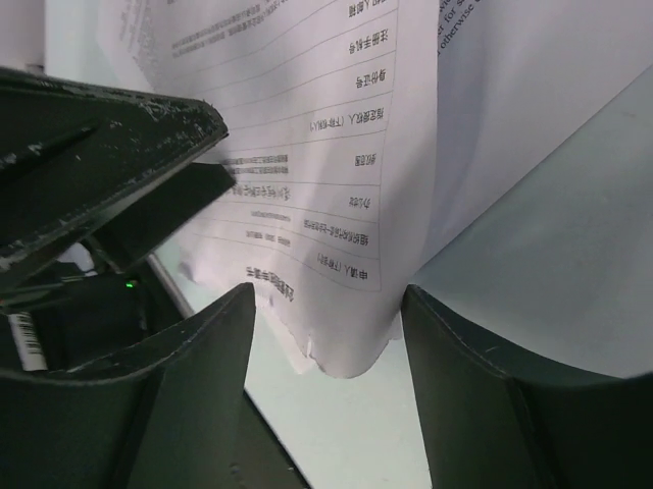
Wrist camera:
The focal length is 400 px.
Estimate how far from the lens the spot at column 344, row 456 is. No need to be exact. The spot at column 344, row 456 sits about 0.21 m away.
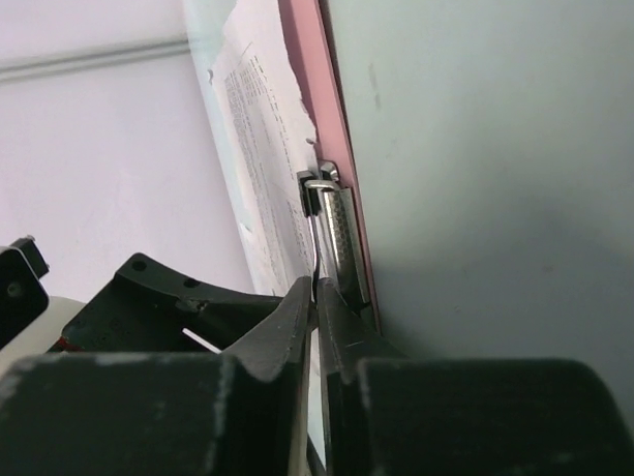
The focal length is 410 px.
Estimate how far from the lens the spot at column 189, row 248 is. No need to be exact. The spot at column 189, row 248 sits about 0.88 m away.
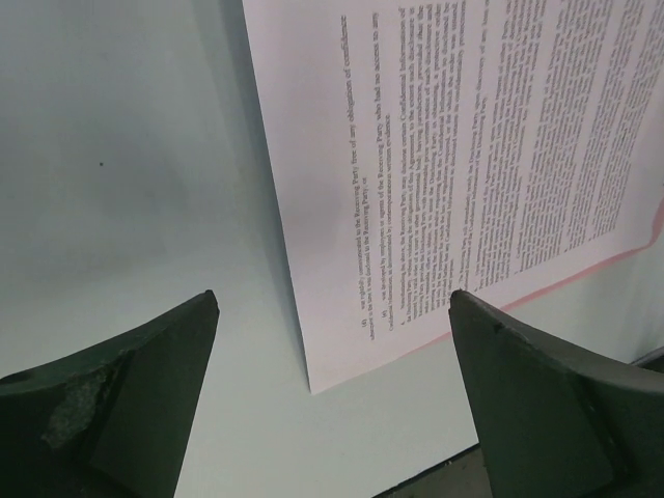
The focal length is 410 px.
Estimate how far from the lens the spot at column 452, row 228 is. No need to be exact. The spot at column 452, row 228 sits about 0.24 m away.
